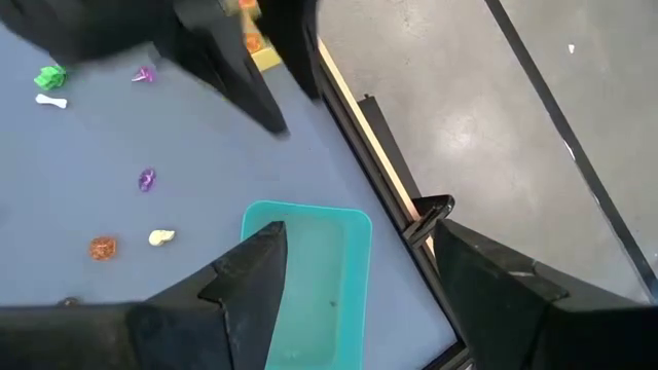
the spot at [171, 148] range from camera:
36.2 centimeters
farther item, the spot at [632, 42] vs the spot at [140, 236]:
The spot at [632, 42]
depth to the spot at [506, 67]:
149.8 centimeters
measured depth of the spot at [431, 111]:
138.5 centimeters
